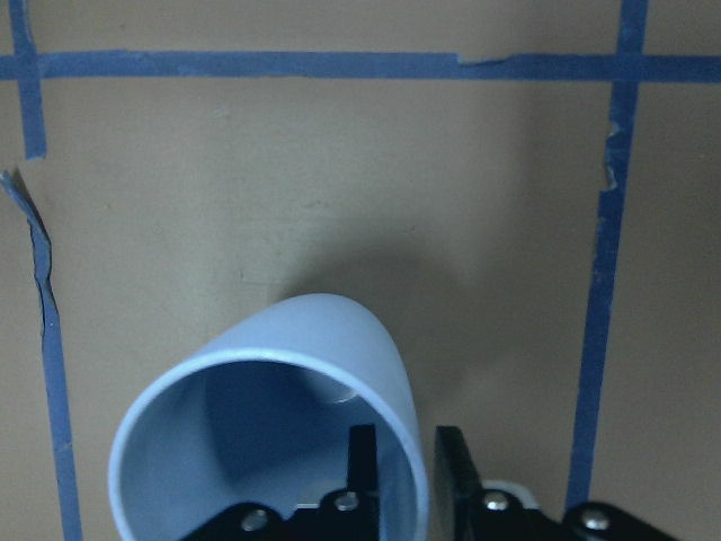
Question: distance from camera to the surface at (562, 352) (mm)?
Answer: Looks like 221 millimeters.

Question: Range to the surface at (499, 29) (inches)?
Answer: That's 8 inches.

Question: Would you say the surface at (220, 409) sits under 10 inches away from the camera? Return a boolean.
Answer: True

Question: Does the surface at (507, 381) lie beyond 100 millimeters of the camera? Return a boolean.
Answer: True

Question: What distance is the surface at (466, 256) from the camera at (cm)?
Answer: 22 centimeters or so.

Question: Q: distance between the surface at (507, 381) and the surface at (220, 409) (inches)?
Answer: approx 5 inches

